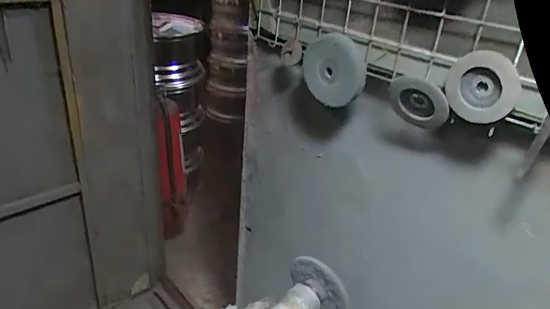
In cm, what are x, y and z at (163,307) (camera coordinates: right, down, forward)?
(-40.6, 55.8, 155.9)

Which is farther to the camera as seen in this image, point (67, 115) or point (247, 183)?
point (67, 115)

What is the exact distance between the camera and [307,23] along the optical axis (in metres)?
0.746

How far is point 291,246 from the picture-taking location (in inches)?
39.81

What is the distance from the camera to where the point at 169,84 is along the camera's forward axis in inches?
72.67

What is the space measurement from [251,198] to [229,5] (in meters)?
2.064

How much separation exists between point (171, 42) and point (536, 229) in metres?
1.391

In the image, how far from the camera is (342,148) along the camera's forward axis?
825 millimetres

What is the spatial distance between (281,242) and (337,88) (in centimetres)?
46.0

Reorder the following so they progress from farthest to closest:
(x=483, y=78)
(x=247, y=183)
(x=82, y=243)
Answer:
(x=82, y=243)
(x=247, y=183)
(x=483, y=78)

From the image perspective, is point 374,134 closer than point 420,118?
No

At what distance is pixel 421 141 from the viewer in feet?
2.342

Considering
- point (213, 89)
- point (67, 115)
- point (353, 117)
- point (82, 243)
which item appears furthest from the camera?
point (213, 89)

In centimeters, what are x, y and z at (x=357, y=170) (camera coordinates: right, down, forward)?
(16.1, 3.1, 83.8)

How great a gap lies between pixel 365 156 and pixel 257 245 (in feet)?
1.301

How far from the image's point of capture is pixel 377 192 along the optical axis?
84.3 cm

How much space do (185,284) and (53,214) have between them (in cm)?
57.0

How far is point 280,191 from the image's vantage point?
3.210 feet

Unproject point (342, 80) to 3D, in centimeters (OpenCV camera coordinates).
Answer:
(11.1, -12.2, 70.5)

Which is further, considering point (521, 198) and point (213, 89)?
point (213, 89)

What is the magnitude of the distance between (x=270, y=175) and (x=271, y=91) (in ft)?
0.702

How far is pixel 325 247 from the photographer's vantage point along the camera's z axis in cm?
97.4

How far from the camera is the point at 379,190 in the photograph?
0.839 metres
